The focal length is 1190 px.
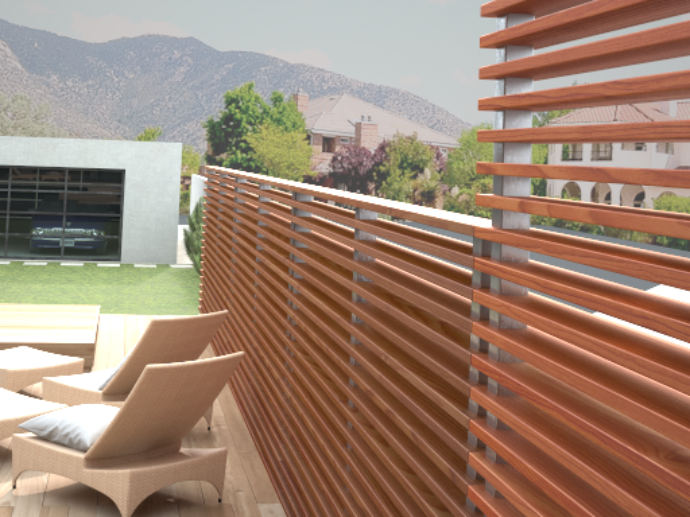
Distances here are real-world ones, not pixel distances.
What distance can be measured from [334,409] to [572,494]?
2.88 metres

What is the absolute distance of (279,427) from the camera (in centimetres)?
700

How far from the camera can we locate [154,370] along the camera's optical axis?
6193mm

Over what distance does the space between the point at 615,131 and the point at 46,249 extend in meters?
26.0

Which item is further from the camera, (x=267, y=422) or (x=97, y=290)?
(x=97, y=290)

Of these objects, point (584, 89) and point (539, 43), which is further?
point (539, 43)

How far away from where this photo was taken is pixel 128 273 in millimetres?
25037

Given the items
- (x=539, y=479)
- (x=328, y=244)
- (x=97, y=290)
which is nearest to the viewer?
(x=539, y=479)

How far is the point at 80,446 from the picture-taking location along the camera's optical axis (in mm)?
6632

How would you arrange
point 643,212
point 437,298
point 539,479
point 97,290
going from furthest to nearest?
1. point 97,290
2. point 437,298
3. point 539,479
4. point 643,212

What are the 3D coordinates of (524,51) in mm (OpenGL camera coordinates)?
(478, 544, -3120)

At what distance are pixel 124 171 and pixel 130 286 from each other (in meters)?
5.43

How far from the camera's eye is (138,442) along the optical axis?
6643 mm

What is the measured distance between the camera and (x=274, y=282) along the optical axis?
24.3 feet

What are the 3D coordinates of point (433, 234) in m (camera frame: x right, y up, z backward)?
(0.30, 0.08, -4.16)

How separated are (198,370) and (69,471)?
884mm

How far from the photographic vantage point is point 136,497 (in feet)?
20.8

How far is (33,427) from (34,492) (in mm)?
352

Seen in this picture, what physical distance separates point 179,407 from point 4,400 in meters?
1.80

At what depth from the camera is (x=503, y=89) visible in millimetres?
3127

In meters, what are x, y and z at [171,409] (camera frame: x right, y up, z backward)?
(-0.93, -0.79, -6.57)

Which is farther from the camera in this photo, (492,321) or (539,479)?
(492,321)

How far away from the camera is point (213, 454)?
672 centimetres
